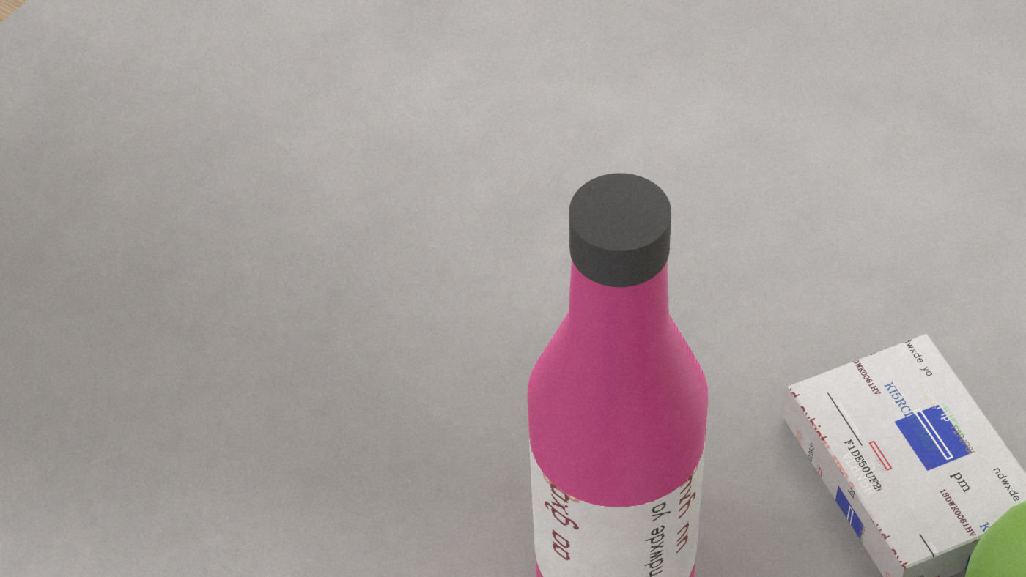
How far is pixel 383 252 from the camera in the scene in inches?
33.43

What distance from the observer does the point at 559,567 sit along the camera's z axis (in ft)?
2.221

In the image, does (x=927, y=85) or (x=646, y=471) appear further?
(x=927, y=85)

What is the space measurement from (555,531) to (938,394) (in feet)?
0.629

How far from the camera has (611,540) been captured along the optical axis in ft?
2.121

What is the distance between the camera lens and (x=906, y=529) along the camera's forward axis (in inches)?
28.54

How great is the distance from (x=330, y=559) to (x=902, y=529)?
0.732 feet

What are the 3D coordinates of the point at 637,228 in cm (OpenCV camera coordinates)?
(3.6, -1.7, 55.2)

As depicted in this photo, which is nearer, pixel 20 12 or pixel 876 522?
pixel 876 522

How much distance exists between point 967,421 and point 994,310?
0.081 metres

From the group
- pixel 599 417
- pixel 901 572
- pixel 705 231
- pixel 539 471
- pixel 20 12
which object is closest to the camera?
pixel 599 417

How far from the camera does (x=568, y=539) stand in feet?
2.153

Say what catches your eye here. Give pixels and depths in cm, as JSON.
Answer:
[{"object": "bottle", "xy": [617, 400], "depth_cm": 59.7}]

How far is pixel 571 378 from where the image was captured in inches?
23.63

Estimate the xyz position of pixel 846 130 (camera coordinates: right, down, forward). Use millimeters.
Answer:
(155, -74, 885)

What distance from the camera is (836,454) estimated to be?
74.7 cm

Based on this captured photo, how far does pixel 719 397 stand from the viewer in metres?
0.794

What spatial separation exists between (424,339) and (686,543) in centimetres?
19.0
